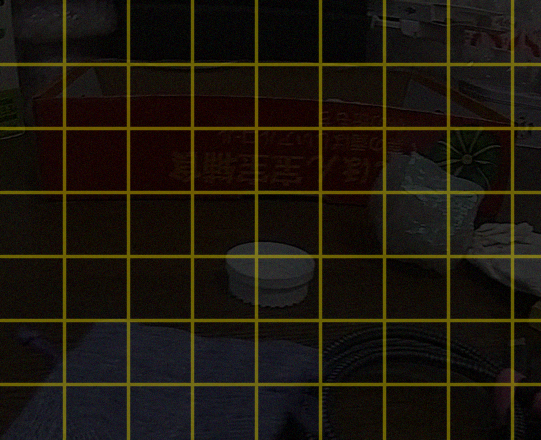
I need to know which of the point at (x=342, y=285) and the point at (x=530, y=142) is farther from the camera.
The point at (x=530, y=142), it's more distant.

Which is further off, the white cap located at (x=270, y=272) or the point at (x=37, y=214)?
The more distant is the point at (x=37, y=214).

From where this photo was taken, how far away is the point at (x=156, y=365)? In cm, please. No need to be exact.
Roughly 20 centimeters from the viewpoint.

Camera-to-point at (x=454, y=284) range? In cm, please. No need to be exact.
Depth: 31 centimeters.

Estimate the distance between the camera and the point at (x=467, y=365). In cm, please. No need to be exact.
Around 22 centimeters.

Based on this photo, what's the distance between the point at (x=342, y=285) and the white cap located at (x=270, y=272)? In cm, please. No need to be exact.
Approximately 4 centimeters.

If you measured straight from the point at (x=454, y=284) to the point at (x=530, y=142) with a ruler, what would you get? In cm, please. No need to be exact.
~45 centimeters

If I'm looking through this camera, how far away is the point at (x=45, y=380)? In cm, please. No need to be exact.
The point at (x=45, y=380) sits about 21 centimeters away.

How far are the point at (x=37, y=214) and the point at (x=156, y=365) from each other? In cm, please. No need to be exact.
It comes to 21 centimeters.

